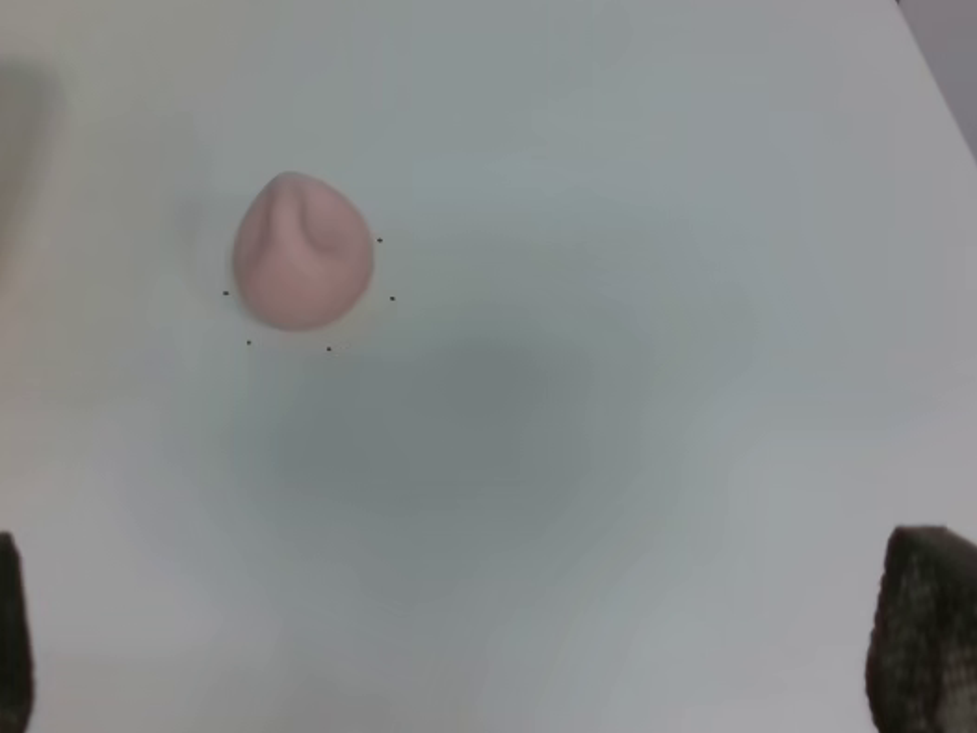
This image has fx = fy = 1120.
1. Width of the peach greater than 200 millimeters? (Y/N)
N
